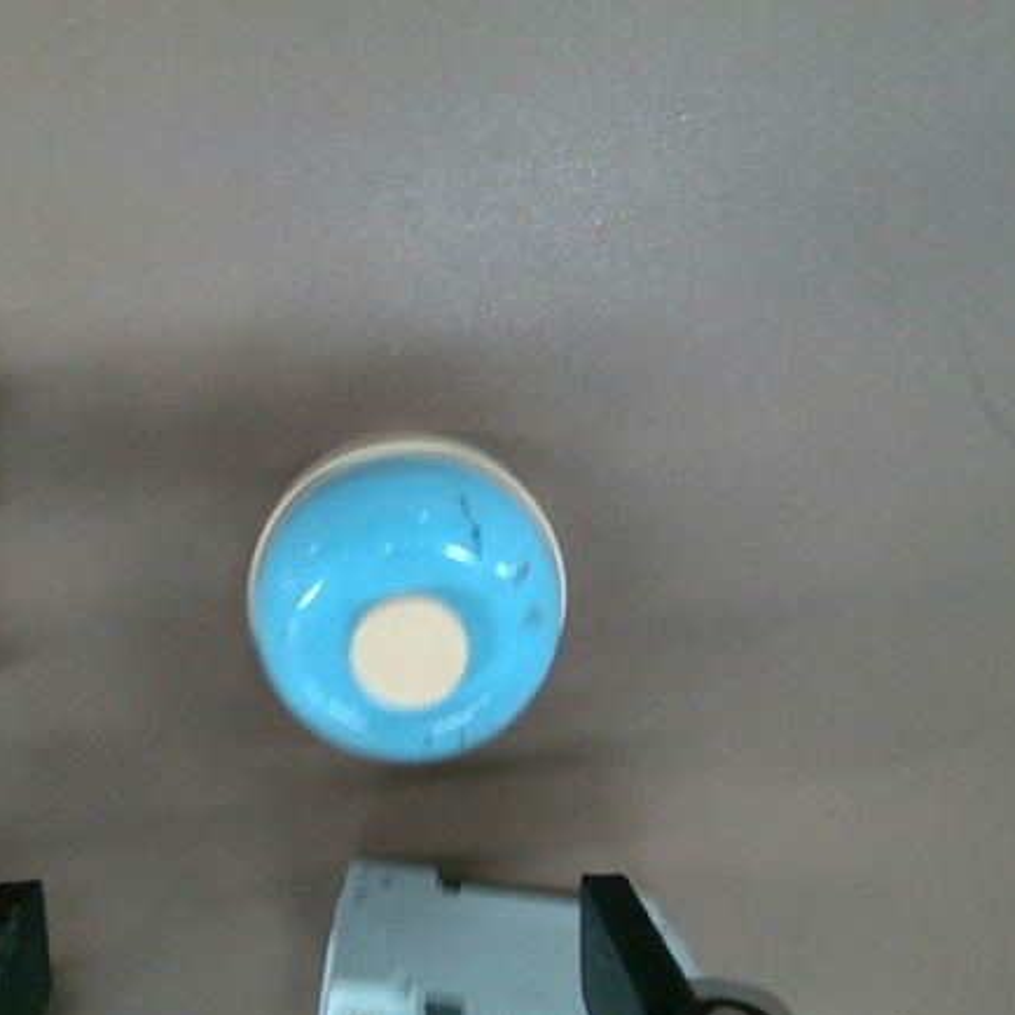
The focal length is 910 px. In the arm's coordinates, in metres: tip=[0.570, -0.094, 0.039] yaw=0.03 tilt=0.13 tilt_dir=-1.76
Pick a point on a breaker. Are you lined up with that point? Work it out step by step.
Breaker: pixel (471, 995)
Where the gripper would land: (328, 779)
Offset right in the image: about 0.029 m
Offset up in the image: about -0.025 m
Image right, in the arm's axes = (cos(yaw), sin(yaw)) = (cos(0.03), sin(0.03)) = (1.000, 0.030)
Image up, in the arm's axes = (-sin(yaw), cos(yaw)) = (-0.030, 1.000)
Move = offset right * image right + offset up * image up = 0.029 * (1.000, 0.030) + (-0.025) * (-0.030, 1.000) = (0.030, -0.024) m
Target = tip + move = (0.570, -0.094) + (0.030, -0.024) = (0.600, -0.118) m
Distance to move = sqrt(0.030^2 + (-0.024)^2) = 0.038 m
Lined up (within 0.02 m)? 0.038 >= 0.02, so no
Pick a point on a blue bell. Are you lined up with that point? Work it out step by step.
Blue bell: pixel (408, 602)
Where the gripper would land: (328, 779)
Offset right in the image: about 0.018 m
Offset up in the image: about 0.052 m
Image right, in the arm's axes = (cos(yaw), sin(yaw)) = (cos(0.03), sin(0.03)) = (1.000, 0.030)
Image up, in the arm's axes = (-sin(yaw), cos(yaw)) = (-0.030, 1.000)
Move = offset right * image right + offset up * image up = 0.018 * (1.000, 0.030) + 0.052 * (-0.030, 1.000) = (0.016, 0.053) m
Target = tip + move = (0.570, -0.094) + (0.016, 0.053) = (0.586, -0.041) m
Distance to move = sqrt(0.016^2 + 0.053^2) = 0.055 m
Lined up (within 0.02 m)? 0.055 >= 0.02, so no
